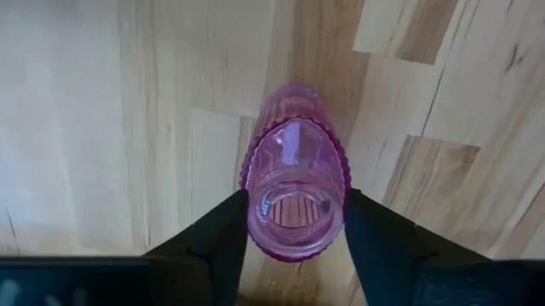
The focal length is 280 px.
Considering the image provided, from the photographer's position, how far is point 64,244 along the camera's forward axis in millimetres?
232

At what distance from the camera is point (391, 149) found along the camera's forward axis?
0.169 metres

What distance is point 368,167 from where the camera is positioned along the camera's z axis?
6.90 inches

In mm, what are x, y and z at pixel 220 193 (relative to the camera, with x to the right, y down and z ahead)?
(-38, 27, 195)

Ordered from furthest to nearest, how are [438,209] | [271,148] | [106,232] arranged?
[106,232] > [438,209] > [271,148]

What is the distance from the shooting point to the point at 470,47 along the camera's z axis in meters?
0.142

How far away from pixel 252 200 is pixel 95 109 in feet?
0.459

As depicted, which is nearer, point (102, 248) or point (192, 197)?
point (192, 197)

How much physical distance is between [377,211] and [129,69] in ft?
0.528

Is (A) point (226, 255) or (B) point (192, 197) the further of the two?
(B) point (192, 197)

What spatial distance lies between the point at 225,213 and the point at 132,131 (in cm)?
13.4

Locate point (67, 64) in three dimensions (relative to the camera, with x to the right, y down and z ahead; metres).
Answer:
(-0.128, -0.057, 0.169)

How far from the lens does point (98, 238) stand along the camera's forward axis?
226 mm

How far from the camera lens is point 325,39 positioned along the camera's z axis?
5.84 inches

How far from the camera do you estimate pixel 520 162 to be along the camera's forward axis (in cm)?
16.3

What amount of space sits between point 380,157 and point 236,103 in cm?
9.5

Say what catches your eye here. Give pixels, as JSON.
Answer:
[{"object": "pink ribbed glass vase", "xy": [293, 170]}]

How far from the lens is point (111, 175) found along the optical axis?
19.9 cm
